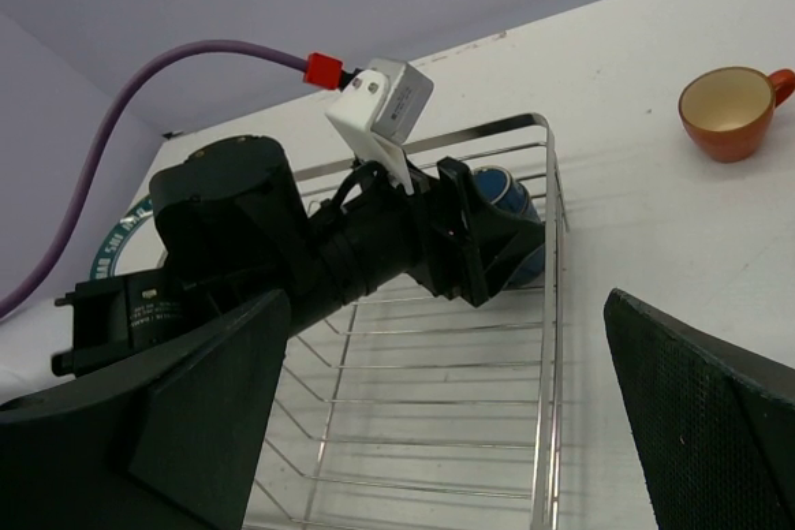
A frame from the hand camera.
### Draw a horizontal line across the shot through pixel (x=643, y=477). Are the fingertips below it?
no

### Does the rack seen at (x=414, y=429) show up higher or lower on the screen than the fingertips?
lower

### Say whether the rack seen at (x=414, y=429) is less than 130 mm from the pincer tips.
no

